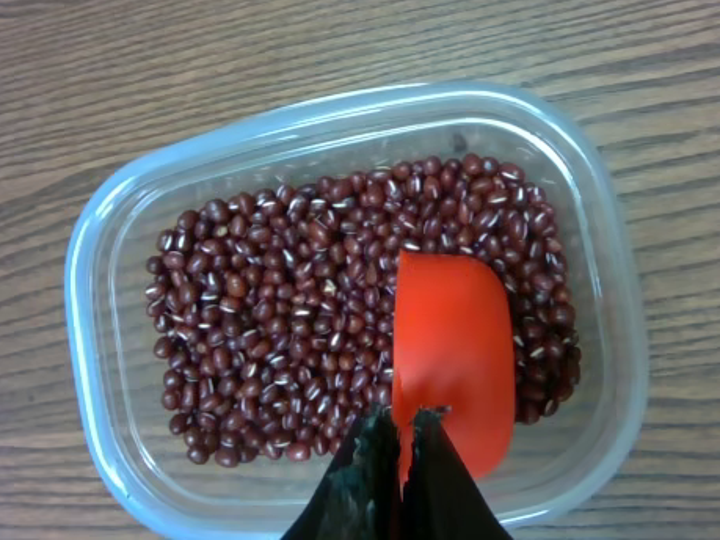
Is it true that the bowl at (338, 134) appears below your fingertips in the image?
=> No.
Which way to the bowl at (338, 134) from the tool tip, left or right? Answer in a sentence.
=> With respect to the fingers, the bowl is located on the left.
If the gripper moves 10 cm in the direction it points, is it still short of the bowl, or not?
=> No
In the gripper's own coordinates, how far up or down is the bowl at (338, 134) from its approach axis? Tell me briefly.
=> You'd move 4.3 cm up.
